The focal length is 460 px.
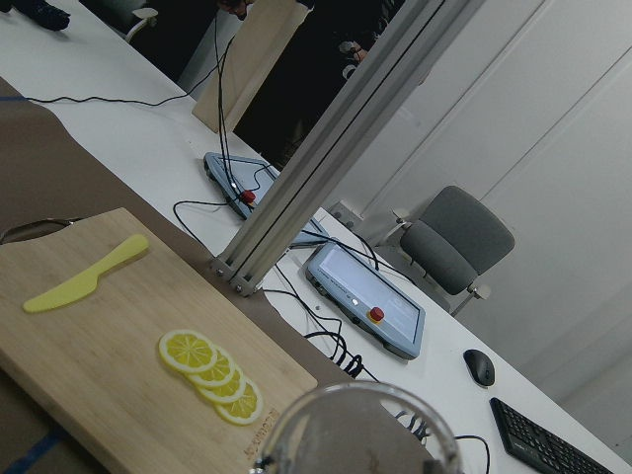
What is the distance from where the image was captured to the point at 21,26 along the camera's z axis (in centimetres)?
102.6

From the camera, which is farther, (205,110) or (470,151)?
(470,151)

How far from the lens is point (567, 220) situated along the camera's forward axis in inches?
88.97

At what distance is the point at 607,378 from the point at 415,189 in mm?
1267

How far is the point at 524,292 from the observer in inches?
95.87

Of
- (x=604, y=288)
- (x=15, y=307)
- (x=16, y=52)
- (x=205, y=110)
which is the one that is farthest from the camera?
(x=604, y=288)

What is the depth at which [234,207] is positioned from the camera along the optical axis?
98.1 centimetres

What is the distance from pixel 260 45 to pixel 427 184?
146.8 cm

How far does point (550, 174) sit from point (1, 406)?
236.5 centimetres

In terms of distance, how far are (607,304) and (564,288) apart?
0.215 meters

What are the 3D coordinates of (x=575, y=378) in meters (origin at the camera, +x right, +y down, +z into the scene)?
(1.268, 0.705, 2.240)

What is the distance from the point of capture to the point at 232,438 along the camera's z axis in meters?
0.425

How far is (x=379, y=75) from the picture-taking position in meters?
0.479

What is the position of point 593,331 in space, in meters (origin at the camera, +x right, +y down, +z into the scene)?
(1.439, 0.499, 2.369)

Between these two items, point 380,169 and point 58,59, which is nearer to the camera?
point 58,59

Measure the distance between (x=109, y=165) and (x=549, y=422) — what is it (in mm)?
1188

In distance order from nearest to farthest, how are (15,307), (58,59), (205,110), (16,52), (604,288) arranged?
(15,307)
(16,52)
(58,59)
(205,110)
(604,288)

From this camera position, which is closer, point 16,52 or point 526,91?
point 16,52

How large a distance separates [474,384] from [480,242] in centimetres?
126.9

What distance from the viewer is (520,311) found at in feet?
8.107

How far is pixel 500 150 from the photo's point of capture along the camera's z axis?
225.6 cm

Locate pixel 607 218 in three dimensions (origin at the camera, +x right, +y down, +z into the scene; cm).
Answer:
(140.3, -8.1, 220.0)

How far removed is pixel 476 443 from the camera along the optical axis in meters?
0.885
